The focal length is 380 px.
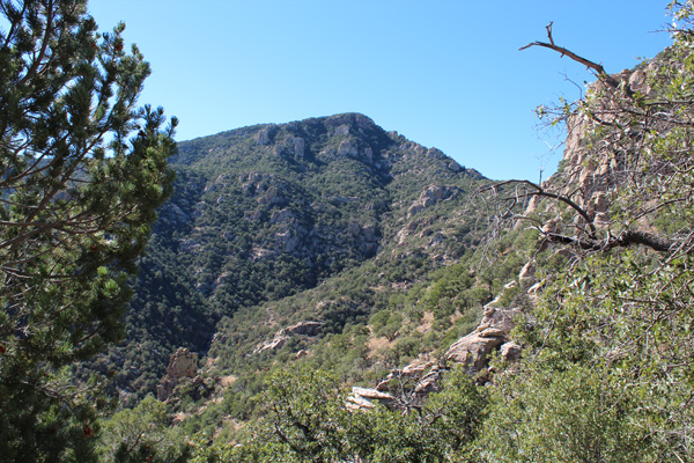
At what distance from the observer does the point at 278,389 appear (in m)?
10.8

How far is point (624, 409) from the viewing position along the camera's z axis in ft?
23.7

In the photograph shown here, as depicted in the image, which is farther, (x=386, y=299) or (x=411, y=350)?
(x=386, y=299)

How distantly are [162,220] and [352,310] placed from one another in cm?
4046

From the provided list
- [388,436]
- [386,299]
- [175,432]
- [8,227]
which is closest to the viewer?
[8,227]

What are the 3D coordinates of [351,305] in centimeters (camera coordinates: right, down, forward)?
(58, 1052, 5438)

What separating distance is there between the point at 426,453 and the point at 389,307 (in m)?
36.9

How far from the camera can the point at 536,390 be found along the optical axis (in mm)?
8766

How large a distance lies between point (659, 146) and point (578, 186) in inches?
24.9

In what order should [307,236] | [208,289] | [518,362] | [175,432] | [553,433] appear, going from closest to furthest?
[553,433]
[518,362]
[175,432]
[208,289]
[307,236]

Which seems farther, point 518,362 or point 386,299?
point 386,299

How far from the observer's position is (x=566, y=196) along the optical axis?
11.0 ft

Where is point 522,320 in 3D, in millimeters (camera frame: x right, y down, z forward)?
(5754, 2905, 12461)

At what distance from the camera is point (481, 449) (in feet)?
29.1

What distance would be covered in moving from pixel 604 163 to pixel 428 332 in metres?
26.4

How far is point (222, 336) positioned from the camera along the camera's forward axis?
5516 cm

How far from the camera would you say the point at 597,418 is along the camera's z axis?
273 inches

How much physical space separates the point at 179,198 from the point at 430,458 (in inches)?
3149

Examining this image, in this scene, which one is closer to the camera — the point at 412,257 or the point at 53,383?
the point at 53,383

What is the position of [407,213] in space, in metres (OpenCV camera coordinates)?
(12.79, -3.78, 79.94)

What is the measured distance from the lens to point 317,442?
9.85 m

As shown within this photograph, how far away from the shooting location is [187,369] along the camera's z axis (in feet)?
129

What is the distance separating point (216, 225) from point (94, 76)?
253ft
